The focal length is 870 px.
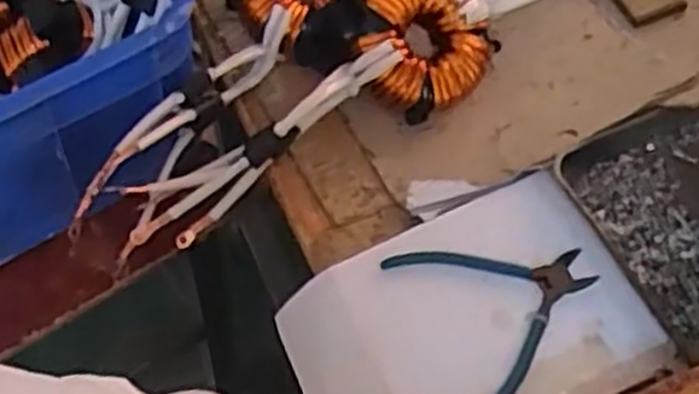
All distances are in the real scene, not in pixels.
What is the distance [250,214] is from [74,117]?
0.65 m

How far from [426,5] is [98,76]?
0.27 meters

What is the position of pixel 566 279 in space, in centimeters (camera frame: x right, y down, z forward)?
(15.4, 5.7, 64.7)

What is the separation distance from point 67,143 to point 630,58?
19.41 inches

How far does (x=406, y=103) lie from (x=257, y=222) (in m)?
0.65

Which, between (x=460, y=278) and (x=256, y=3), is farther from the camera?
(x=256, y=3)

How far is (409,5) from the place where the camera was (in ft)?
2.31

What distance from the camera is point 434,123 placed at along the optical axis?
741 mm

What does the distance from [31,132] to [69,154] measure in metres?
0.07

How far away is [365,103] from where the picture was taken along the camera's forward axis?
28.58 inches

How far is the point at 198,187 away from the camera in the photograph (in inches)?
26.44

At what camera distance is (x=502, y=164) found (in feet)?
2.32

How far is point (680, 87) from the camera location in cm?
70.4

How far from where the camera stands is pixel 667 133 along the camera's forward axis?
707 mm

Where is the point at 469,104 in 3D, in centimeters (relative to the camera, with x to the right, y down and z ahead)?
(10.2, -8.1, 75.4)

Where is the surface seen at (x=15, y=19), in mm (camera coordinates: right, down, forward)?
(-282, -149, 702)

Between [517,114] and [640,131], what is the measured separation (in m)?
0.10

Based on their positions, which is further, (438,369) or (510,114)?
(510,114)

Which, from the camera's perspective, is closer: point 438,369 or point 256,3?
point 438,369

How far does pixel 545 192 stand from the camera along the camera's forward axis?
67.3 centimetres

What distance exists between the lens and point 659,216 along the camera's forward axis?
0.68 meters
